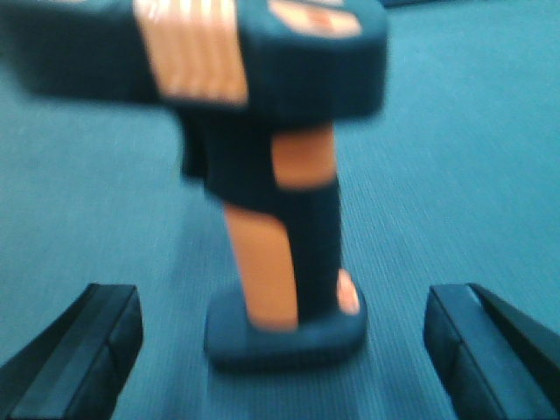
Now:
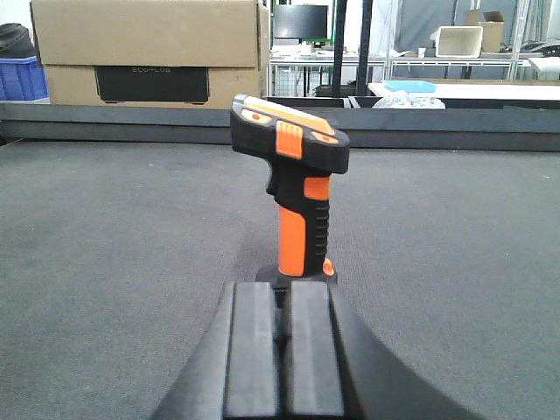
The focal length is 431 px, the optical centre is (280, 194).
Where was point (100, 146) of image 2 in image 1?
out of view
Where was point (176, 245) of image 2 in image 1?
[44, 252]
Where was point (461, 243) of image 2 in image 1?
[540, 168]
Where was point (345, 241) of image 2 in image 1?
[347, 192]
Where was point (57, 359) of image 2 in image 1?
out of view
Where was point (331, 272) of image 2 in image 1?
[354, 307]
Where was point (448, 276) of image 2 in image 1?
[551, 249]
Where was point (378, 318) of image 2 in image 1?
hidden
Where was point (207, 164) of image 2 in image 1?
hidden
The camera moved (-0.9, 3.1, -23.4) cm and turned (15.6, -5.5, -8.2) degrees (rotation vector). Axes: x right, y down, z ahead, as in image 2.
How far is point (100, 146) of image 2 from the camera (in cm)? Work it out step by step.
Match in image 1: out of view, so can't triangulate
Estimated depth: about 92.7 cm
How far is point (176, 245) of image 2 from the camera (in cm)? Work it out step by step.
Match in image 1: (44, 252)
Lens distortion: small
Without the rotation = (44, 252) rotated by (-15.6, 5.5, 8.2) degrees = (68, 339)
Shift in x = 68 - 176 = -108 px
Pixels from centre = 68 - 280 = -212 px
Depth = (focal length * move right - pixels from centre * move ahead) / shift = (431 * (-0.9) - (-212) * (-23.4)) / (-108) = (-387.9 - 4960.8) / (-108) = -5348.7 / (-108) = 49.5 cm
